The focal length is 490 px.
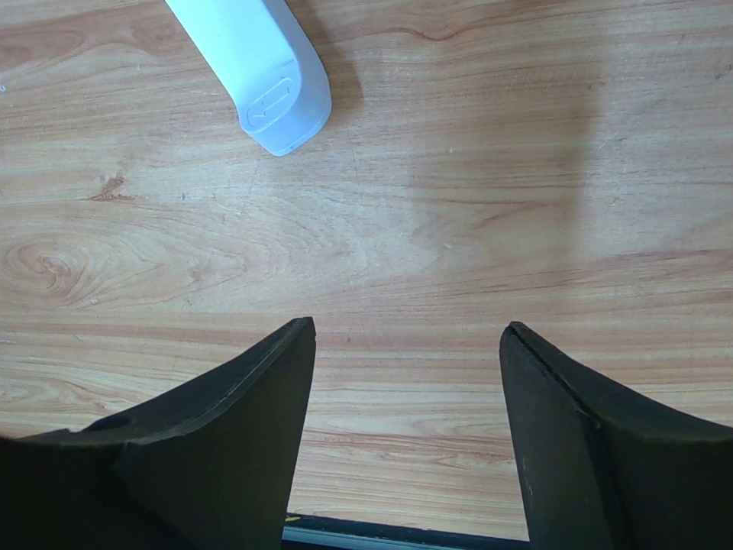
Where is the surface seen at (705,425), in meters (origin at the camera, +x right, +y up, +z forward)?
(0.049, -0.022, 0.067)

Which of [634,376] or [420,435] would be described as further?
[420,435]

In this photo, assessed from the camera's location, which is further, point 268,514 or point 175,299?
point 175,299

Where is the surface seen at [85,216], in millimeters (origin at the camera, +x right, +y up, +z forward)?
(-132, 28, 244)

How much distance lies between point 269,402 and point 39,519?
0.192ft

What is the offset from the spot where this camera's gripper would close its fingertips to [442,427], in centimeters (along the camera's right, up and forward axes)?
(2.6, -5.8, 8.9)

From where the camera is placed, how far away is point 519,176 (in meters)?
0.176

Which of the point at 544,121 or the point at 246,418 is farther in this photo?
the point at 544,121

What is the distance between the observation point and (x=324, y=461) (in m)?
0.273

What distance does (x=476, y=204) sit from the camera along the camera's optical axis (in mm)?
185

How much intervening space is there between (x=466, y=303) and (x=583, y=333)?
49 mm

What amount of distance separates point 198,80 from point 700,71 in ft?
0.584

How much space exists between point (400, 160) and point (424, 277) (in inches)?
1.96

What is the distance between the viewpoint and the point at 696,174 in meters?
0.158

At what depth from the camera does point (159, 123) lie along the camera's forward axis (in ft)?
0.690

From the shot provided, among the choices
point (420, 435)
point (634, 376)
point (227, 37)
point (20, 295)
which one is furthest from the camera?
point (20, 295)

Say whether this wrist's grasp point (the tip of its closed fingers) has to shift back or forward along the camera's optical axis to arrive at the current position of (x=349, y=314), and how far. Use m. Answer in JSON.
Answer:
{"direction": "forward", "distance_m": 0.075}

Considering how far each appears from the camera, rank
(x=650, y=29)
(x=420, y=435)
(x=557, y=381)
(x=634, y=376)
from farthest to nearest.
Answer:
1. (x=420, y=435)
2. (x=634, y=376)
3. (x=650, y=29)
4. (x=557, y=381)

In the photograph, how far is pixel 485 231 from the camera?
0.619 ft

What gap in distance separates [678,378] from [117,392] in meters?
0.292

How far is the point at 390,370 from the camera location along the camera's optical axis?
0.232m

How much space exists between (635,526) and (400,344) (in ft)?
0.540

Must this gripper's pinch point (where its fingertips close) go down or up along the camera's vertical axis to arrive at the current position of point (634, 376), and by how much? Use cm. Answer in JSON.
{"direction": "down", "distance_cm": 2.6}

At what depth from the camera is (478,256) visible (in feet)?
0.636

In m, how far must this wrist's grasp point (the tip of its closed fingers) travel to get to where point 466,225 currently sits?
0.061

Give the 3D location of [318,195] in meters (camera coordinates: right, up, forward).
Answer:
(-0.019, 0.033, 0.203)

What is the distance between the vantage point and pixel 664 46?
0.476 ft
